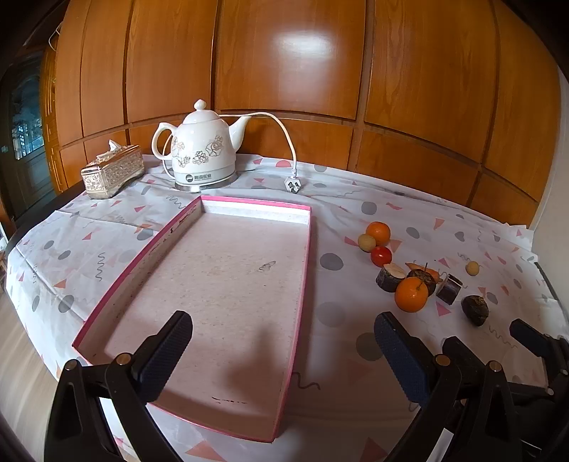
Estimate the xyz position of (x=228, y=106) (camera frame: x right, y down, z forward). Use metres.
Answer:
(-0.142, -0.373, 0.479)

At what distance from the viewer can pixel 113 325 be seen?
16.5 cm

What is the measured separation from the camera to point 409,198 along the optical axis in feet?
1.566

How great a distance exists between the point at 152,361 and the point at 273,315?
5.81 inches

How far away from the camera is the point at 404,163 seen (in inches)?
18.35

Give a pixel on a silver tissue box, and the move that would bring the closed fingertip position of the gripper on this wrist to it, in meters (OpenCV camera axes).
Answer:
[111, 170], offset (-0.435, -0.232, 0.275)

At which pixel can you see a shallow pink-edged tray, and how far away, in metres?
(305, 248), 0.275 metres

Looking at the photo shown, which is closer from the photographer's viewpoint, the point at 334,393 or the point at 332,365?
the point at 334,393

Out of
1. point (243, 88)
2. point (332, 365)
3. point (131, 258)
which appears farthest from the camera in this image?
point (243, 88)

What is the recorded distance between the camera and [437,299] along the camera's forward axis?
0.233m

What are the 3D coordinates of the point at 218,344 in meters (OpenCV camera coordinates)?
(-0.056, 0.085, 0.172)

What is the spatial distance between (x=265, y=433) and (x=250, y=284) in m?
0.152

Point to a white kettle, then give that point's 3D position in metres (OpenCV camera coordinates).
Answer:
(201, 149), at (-0.161, -0.195, 0.382)

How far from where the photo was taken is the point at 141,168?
51.8 cm

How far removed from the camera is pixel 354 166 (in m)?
0.519

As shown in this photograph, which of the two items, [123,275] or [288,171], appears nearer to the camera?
[123,275]

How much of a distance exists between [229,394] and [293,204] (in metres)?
0.269

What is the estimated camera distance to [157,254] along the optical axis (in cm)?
24.7

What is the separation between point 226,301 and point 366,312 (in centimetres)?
14.7

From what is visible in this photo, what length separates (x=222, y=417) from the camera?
4.76 inches
